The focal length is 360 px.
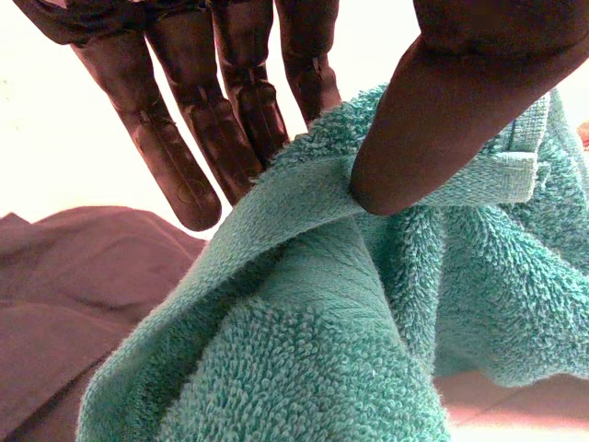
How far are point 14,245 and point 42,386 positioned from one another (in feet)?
0.40

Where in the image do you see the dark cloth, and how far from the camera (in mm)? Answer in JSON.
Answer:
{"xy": [83, 285], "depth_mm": 278}

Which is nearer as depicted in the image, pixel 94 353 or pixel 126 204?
pixel 94 353

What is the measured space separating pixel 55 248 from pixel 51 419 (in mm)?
134

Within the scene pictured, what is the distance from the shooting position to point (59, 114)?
0.55 metres

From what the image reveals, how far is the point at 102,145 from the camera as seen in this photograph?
1.920 ft

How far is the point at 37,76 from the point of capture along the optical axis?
526 mm

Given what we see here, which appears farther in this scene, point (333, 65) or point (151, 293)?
point (333, 65)

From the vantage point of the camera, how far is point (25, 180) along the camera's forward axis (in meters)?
0.56

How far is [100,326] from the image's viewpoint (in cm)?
23.6

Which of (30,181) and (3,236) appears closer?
(3,236)

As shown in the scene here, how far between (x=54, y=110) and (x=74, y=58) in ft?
0.27

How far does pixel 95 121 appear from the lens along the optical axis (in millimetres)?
570

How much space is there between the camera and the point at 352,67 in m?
0.69

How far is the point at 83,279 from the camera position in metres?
0.28

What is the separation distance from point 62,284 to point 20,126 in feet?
1.33

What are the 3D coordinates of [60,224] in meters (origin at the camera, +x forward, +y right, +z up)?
(0.293, -0.192, 0.000)

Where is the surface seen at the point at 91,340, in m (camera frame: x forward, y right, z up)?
(0.223, -0.127, -0.072)
